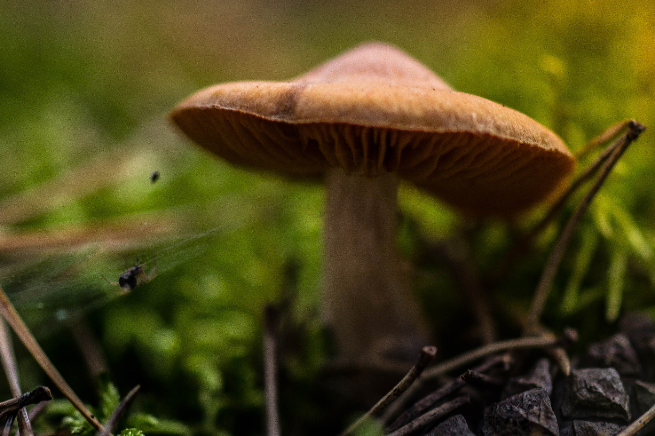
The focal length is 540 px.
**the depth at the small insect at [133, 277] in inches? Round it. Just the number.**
2

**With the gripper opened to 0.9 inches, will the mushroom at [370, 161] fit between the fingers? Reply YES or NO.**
NO

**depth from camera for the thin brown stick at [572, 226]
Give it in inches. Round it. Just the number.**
2

